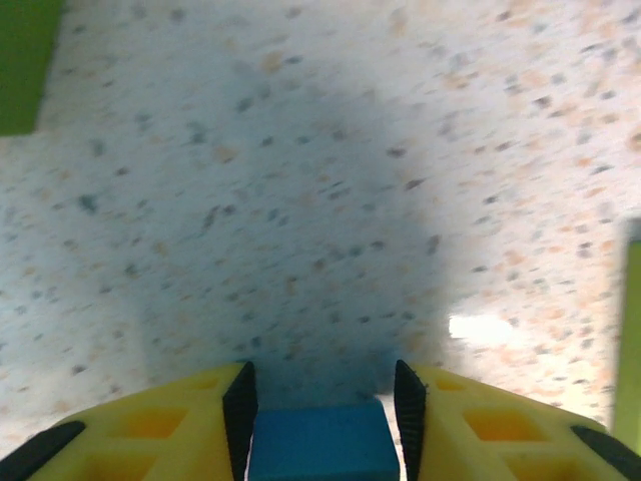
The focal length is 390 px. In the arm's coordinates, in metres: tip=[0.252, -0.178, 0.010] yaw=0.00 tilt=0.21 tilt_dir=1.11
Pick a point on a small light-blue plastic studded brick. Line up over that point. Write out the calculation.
Small light-blue plastic studded brick: pixel (321, 441)
Spot straight below the gripper: (325, 380)
Error right in the picture ≈ -0.001 m
Error up in the picture ≈ -0.009 m
Picture right, in the arm's axes = (cos(yaw), sin(yaw)) = (cos(0.00), sin(0.00)) = (1.000, 0.000)
Picture up, in the arm's axes = (-sin(yaw), cos(yaw)) = (0.000, 1.000)
Move = error right × picture right + error up × picture up = -0.001 × (1.000, 0.000) + (-0.009) × (0.000, 1.000) = (-0.001, -0.009) m
New position = tip + move = (0.252, -0.178) + (-0.001, -0.009) = (0.251, -0.187) m
Length of the move = √((-0.001)² + (-0.009)²) = 0.009 m
Lined up before the move (within 0.02 m)? 0.009 < 0.02, so yes
